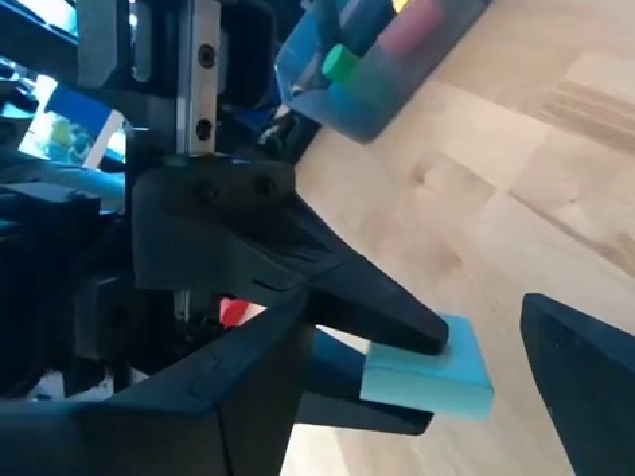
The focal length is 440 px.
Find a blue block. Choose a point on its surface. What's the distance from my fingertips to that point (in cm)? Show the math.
Where the fingertips would meet: pixel (424, 314), depth ≈ 11.0 cm
Blue block: pixel (439, 383), depth ≈ 10.1 cm
Forward = object depth - fingertip depth = 10.1 - 11.0 = -0.9 cm
Right of the fingertips ≈ 0.3 cm
Down from the fingertips ≈ 1.5 cm
Total distance = √(forward² + right² + down²) = √((-0.9)² + 0.3² + 1.5²) = 1.8 cm
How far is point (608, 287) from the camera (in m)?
0.19
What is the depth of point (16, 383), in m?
0.11
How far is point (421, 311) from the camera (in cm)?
11.4
